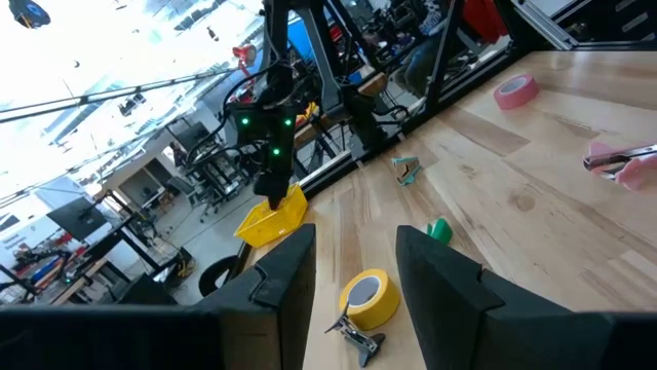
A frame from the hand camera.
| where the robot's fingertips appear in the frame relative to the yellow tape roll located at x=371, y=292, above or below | above |
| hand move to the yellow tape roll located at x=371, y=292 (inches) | right 1.2, down 6.6, forward 7.7 |
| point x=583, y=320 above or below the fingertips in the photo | below |
